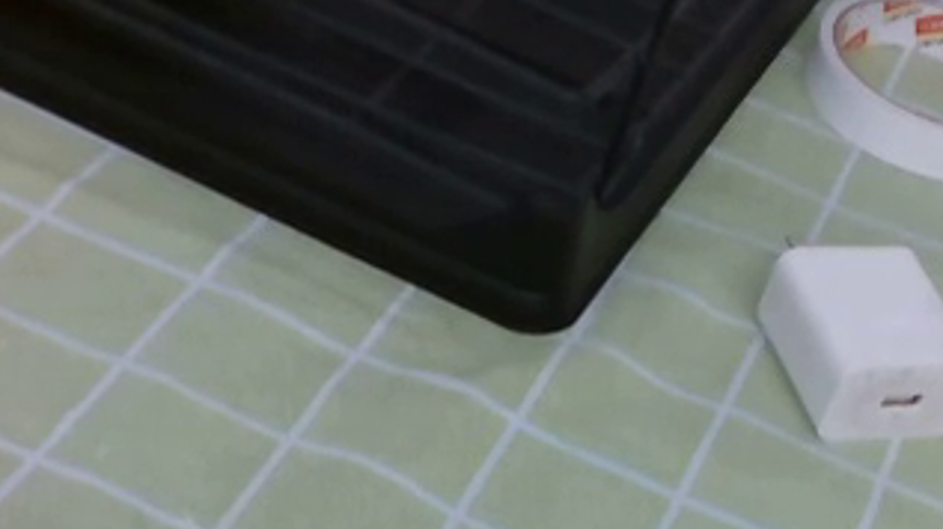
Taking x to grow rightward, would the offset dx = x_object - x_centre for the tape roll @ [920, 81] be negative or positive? Positive
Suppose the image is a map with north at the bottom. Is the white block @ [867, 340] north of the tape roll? Yes
